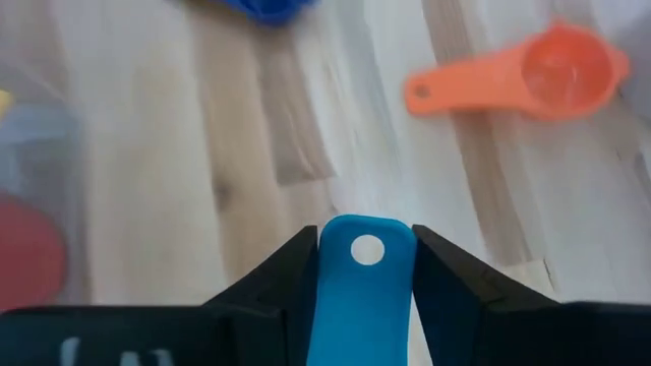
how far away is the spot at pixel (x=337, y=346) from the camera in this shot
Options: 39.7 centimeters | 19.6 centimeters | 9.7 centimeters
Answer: 9.7 centimeters
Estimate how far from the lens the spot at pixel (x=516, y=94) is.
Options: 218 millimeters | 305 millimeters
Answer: 218 millimeters
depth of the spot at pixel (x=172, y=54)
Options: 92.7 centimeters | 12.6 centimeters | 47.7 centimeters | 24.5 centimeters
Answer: 24.5 centimeters
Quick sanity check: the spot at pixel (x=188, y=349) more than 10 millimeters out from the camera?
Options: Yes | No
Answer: Yes
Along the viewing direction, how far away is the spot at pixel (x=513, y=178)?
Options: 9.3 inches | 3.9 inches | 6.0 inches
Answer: 9.3 inches
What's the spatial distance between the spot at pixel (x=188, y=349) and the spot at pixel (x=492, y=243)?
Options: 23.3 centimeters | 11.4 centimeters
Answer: 23.3 centimeters
